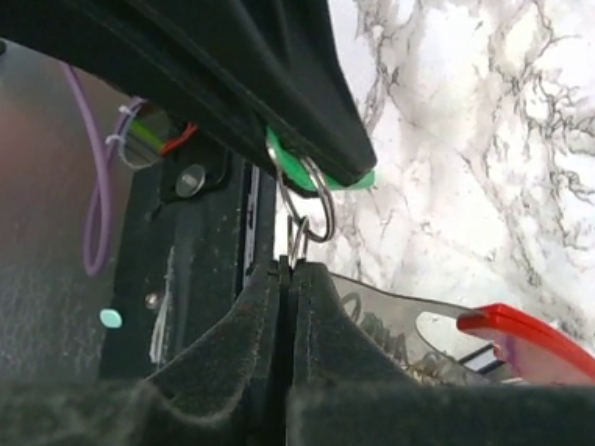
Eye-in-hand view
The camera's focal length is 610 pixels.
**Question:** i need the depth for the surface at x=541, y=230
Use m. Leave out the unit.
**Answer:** 0.333

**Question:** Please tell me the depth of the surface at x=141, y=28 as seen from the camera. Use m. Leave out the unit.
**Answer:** 0.115

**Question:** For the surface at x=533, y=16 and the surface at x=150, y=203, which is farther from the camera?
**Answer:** surface at x=150, y=203

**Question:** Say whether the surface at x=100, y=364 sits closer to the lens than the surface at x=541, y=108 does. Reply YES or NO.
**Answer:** NO

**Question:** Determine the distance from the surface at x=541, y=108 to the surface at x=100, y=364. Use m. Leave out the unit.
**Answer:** 0.367

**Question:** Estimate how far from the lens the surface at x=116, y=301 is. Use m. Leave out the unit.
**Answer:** 0.499

